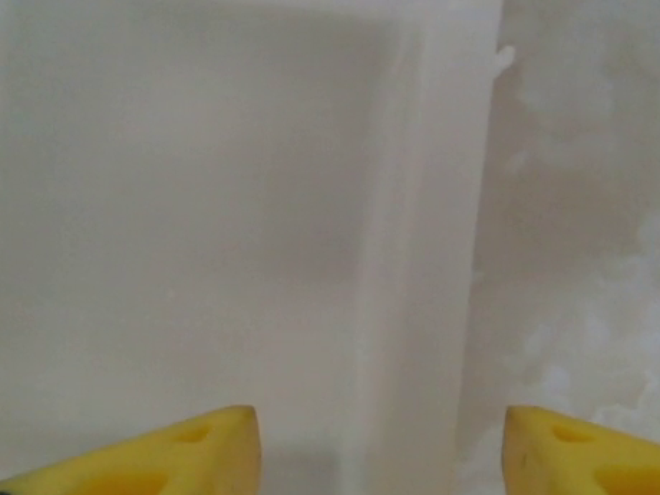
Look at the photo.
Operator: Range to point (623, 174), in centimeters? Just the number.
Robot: 15.2
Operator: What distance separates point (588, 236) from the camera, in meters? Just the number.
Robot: 0.152
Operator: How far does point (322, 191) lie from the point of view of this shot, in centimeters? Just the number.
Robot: 15.1
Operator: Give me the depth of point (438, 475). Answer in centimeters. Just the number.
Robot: 7.7
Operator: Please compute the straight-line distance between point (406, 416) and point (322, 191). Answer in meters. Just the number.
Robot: 0.084
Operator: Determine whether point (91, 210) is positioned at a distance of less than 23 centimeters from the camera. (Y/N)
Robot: Y.
